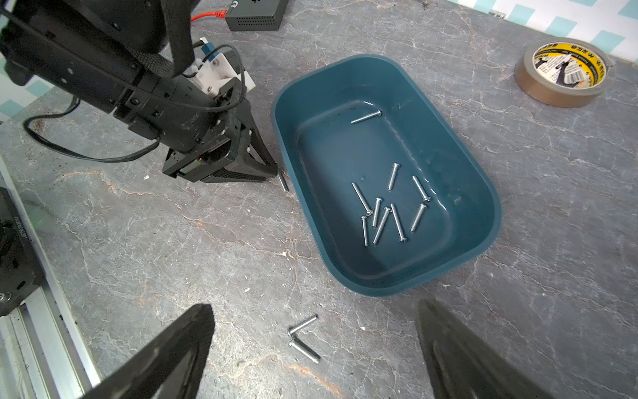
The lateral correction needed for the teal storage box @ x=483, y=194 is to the right.
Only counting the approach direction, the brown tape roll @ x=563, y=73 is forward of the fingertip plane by 27 cm.
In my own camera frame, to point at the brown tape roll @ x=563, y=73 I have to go up.
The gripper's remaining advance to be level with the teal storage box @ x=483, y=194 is 12 cm.
